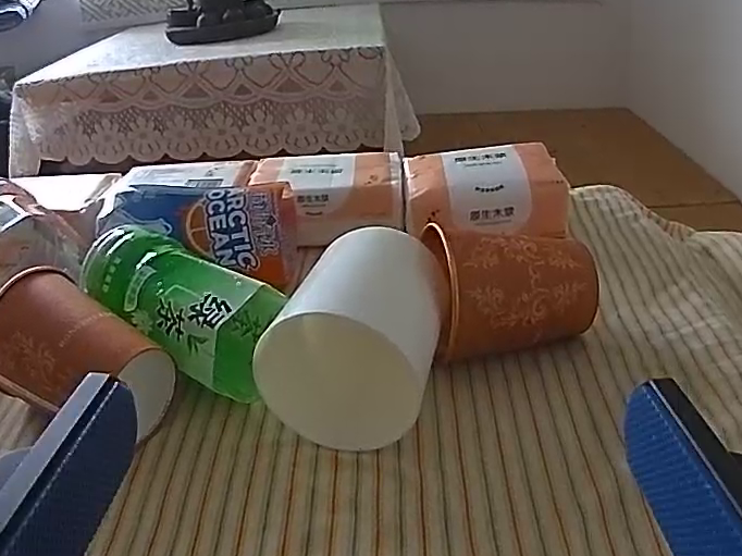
Q: If a caption for this image read 'the orange patterned cup at column 511, row 298 is on the right, the Arctic Ocean pack is on the left', would the caption contain an error?
A: no
B: yes
A: A
Q: To pan the camera from the green tea bottle at column 180, row 314 toward the white cup at column 348, row 353, which way should it not turn, left or right?
A: left
B: right
A: A
Q: If the image were rotated 90 degrees counterclockwise, would the Arctic Ocean pack be above or below the white cup at column 348, row 353?
A: above
B: below
A: B
Q: If objects are stored in an array ordered by image column, with index 0 at the left, which gets the last index: the green tea bottle at column 180, row 314 or the orange patterned cup at column 511, row 298?
A: the green tea bottle
B: the orange patterned cup
A: B
Q: Using a depth slice that isolates whichever of the Arctic Ocean pack and the white cup at column 348, row 353 is nearer, would the slice exclude the white cup at column 348, row 353?
A: no
B: yes
A: A
Q: If you index the photo as a matrix with rows counted from the top, does the Arctic Ocean pack sit in a later row than the white cup at column 348, row 353?
A: no
B: yes
A: A
